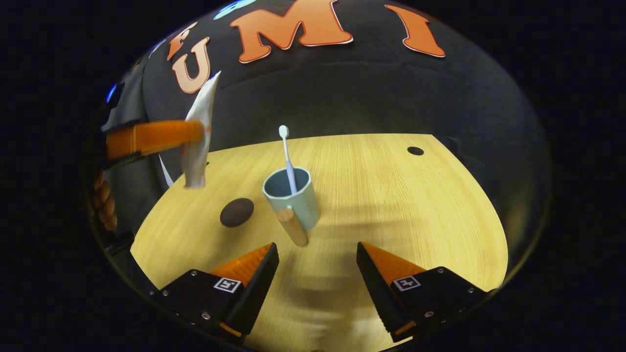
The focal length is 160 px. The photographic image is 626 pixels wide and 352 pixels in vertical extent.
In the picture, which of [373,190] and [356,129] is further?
[356,129]

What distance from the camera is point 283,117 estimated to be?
0.480 metres

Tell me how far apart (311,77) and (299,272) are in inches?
20.50

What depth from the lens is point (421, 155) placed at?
0.335m

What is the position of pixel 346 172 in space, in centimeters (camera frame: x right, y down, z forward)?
(7.8, -4.6, 34.0)

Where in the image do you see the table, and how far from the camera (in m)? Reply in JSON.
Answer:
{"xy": [415, 210], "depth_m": 0.224}

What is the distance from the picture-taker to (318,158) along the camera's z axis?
407 millimetres

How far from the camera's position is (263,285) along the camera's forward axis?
9.7 cm

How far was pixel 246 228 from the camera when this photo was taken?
10.58 inches

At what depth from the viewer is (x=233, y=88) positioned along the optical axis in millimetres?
394

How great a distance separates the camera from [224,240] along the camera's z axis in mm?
253

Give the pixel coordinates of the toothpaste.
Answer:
(198, 145)

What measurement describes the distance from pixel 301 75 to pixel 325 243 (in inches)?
19.05

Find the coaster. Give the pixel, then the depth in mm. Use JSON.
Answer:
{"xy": [236, 212], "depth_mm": 306}

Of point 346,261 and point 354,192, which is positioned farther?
point 354,192

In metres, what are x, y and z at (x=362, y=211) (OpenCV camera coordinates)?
(0.086, 0.038, 0.251)

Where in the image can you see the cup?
(292, 198)

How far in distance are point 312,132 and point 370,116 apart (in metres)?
0.205

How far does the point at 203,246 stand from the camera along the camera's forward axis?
0.246 metres

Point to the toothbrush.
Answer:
[289,165]

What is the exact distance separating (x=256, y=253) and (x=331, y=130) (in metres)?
0.496

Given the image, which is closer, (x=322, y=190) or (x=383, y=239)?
(x=383, y=239)
